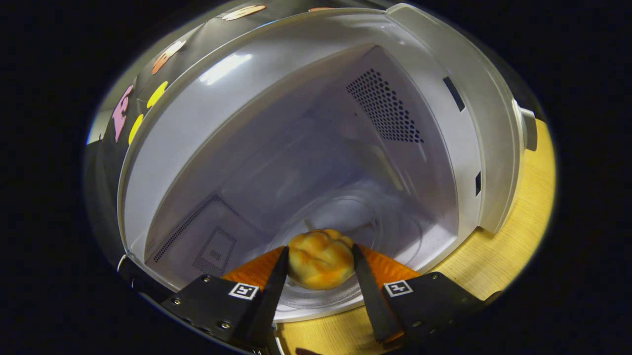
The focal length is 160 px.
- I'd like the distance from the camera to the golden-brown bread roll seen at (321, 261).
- 4.4 in
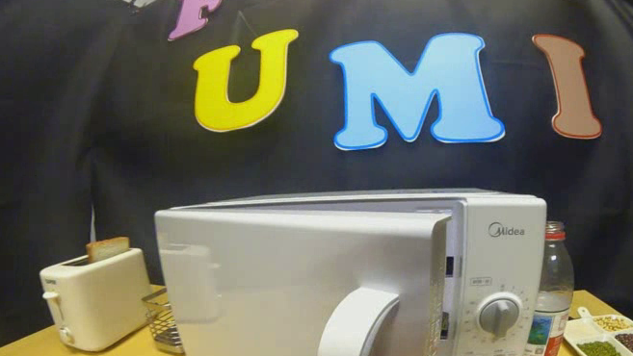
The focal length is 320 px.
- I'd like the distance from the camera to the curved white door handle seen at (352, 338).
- 3.8 in
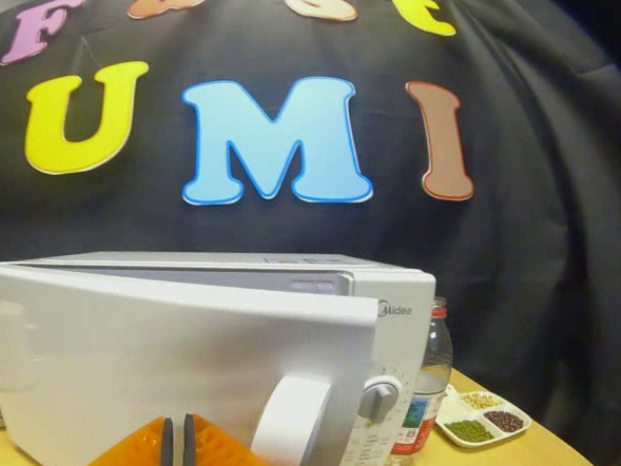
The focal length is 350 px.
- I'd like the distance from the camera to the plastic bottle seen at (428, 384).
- 11.7 in
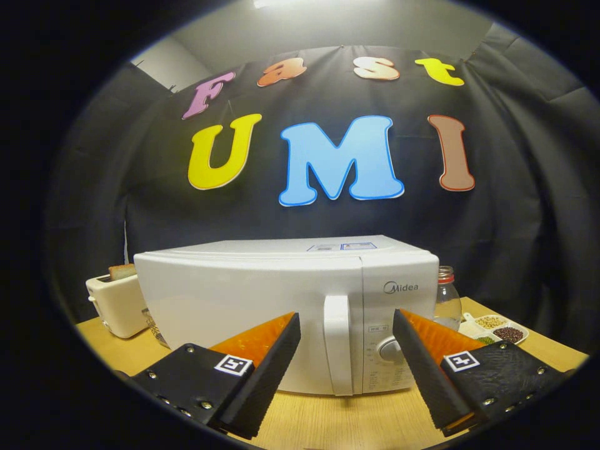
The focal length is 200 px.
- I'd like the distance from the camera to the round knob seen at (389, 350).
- 6.1 in
